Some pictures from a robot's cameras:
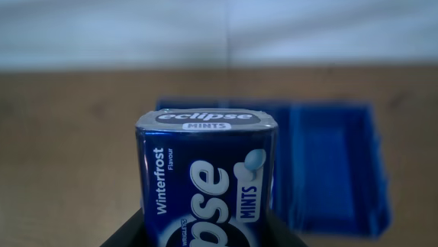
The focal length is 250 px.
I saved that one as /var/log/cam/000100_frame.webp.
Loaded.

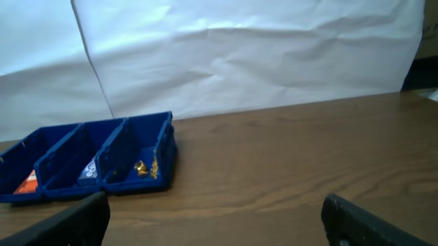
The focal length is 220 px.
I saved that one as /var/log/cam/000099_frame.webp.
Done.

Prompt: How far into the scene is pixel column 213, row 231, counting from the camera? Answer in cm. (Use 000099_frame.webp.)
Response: 29.9 centimetres

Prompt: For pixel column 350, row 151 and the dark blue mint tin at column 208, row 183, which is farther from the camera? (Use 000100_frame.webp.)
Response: pixel column 350, row 151

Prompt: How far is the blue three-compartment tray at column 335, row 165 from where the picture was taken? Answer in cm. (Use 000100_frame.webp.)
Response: 38.5 centimetres

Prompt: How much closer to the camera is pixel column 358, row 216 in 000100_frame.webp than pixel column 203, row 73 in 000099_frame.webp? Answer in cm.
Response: 21.3 centimetres

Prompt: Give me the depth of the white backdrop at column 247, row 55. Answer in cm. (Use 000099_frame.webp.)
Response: 54.1 centimetres

